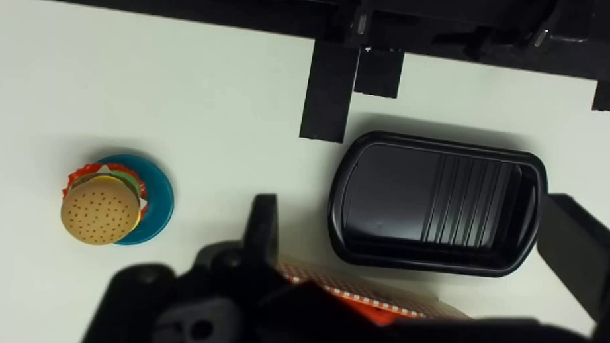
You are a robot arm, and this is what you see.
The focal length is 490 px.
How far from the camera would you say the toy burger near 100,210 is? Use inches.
Depth: 18.0 in.
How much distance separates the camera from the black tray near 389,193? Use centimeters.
That's 56.1 cm.
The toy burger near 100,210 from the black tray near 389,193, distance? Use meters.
~0.306 m
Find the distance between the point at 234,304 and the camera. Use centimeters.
Approximately 10.5 cm.
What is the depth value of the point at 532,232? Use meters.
I'd say 0.567 m.
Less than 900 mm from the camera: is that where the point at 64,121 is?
yes
